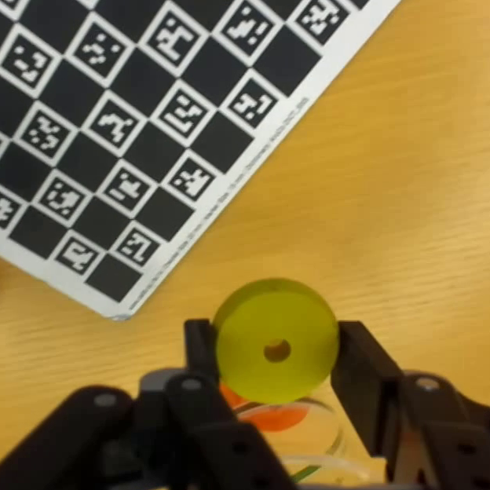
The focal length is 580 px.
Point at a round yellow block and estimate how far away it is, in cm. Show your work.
Location: (274, 339)
Edge pixels: (268, 278), (285, 403)
Size in pixels = sqrt((285 - 268)^2 + (403 - 278)^2) = 126 px
Physical size ≈ 3.7 cm
Depth = focal length * physical size / size in pixels = 580 * 3.7 / 126 = 17.0 cm
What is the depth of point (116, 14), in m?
0.213
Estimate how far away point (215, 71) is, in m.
0.224
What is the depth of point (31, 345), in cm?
29.8
